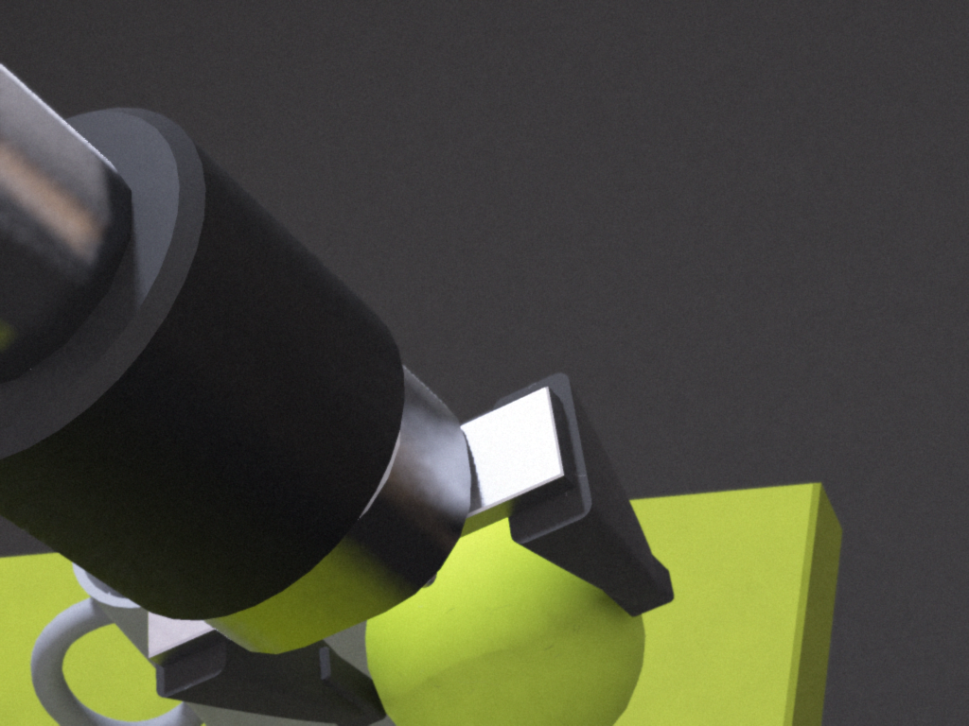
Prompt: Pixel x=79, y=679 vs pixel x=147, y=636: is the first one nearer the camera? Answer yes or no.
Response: No

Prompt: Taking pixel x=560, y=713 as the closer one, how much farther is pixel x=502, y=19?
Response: The offset in depth of pixel x=502, y=19 relative to pixel x=560, y=713 is 199 centimeters.

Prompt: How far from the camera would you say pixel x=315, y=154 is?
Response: Pixel x=315, y=154 appears at a camera distance of 238 centimeters.

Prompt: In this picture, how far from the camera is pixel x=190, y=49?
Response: The camera is separated from pixel x=190, y=49 by 267 centimeters.

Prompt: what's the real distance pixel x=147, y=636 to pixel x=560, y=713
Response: The distance separating pixel x=147, y=636 and pixel x=560, y=713 is roughly 21 centimeters.

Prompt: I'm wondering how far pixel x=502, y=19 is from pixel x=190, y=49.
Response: The segment joining pixel x=190, y=49 and pixel x=502, y=19 has a length of 49 centimeters.

